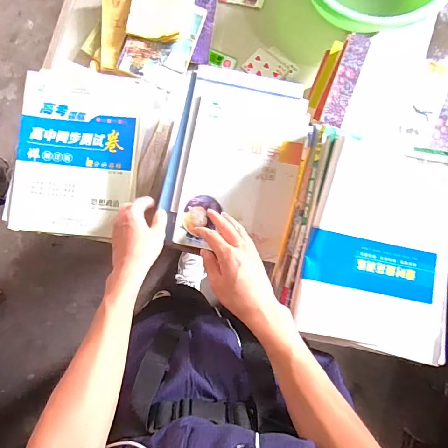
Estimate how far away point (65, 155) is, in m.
0.599
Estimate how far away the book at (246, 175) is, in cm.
56.1
